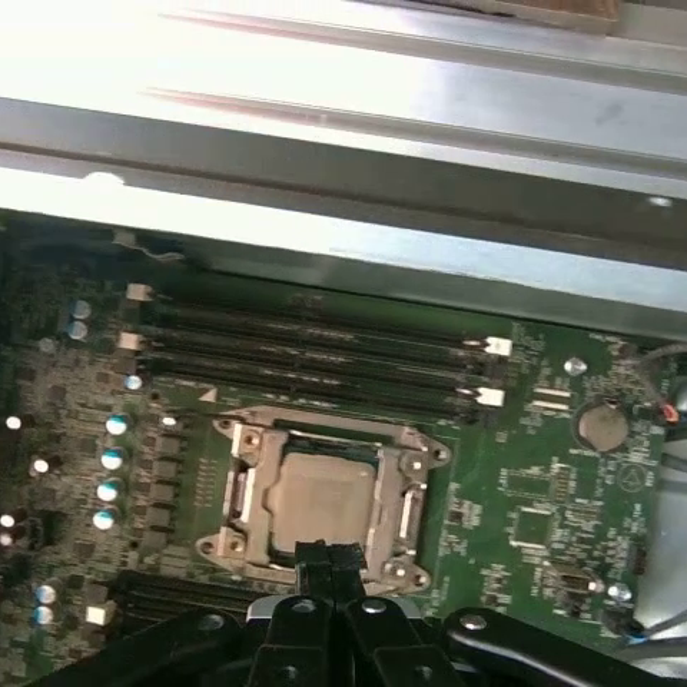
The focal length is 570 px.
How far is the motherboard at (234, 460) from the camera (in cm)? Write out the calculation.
Real size ≈ 29.5 cm
Endpoints: (3, 475), (663, 433)
Size in the image = √((663 − 3)² + (475 − 433)²) = 661 px
Depth = focal length × real size / size in the image = 570 × 29.5 / 661 = 25.4 cm
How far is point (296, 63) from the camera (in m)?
0.271
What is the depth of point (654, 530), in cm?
26.3
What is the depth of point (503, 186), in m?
0.096
